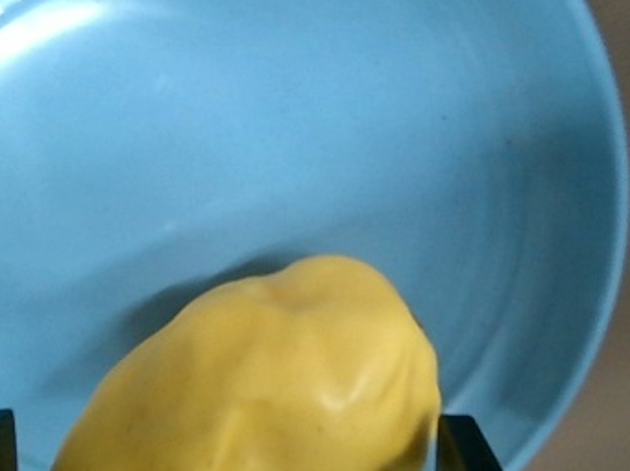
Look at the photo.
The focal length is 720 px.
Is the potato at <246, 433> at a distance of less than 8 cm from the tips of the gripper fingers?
Yes
